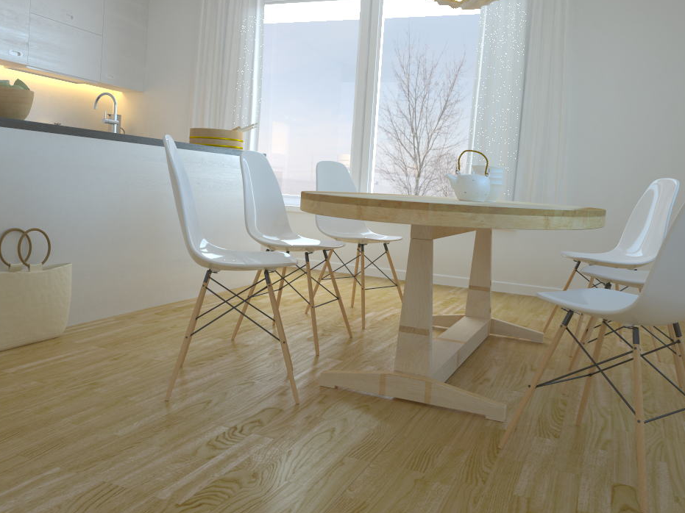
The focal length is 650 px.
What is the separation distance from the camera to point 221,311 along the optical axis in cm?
370

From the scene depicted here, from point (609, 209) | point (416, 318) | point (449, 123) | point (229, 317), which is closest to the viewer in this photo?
point (416, 318)

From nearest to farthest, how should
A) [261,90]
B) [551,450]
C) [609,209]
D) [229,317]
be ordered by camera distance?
[551,450], [229,317], [609,209], [261,90]

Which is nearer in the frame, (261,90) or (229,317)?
(229,317)

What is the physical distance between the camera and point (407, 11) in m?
5.35

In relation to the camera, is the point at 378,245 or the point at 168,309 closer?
the point at 168,309

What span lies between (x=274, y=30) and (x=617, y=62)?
9.64 ft

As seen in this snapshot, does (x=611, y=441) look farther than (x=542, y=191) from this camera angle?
No

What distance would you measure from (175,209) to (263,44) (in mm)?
2588

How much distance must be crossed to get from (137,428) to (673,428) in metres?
1.77

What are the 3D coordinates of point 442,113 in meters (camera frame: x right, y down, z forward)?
(0.82, -1.18, 5.31)

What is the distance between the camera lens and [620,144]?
474 cm

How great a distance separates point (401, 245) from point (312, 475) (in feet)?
12.5

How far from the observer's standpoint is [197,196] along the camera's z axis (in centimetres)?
397

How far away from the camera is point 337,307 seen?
4062mm

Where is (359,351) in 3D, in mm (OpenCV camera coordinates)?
(77, 435, 3032)

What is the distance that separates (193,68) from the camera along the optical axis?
237 inches

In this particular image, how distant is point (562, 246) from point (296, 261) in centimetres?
316

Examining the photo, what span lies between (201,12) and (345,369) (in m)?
4.41

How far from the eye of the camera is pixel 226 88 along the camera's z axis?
5867 mm

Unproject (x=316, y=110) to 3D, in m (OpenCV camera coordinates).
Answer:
(-0.23, -1.30, 5.74)

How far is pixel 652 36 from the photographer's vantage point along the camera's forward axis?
4.60 meters

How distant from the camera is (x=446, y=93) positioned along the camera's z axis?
208 inches
